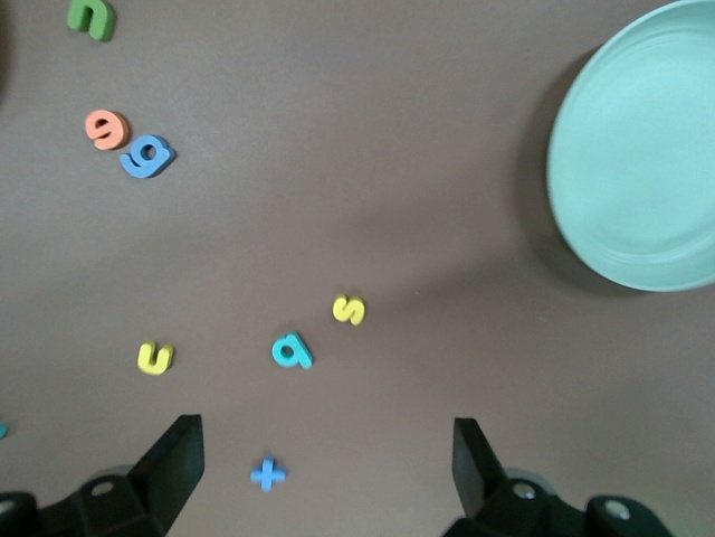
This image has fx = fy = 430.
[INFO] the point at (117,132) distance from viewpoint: 30 centimetres
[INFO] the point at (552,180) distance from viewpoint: 30 centimetres
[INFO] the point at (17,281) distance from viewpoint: 33 centimetres
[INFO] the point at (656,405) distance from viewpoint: 38 centimetres
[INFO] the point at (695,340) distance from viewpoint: 37 centimetres
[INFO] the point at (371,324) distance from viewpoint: 35 centimetres
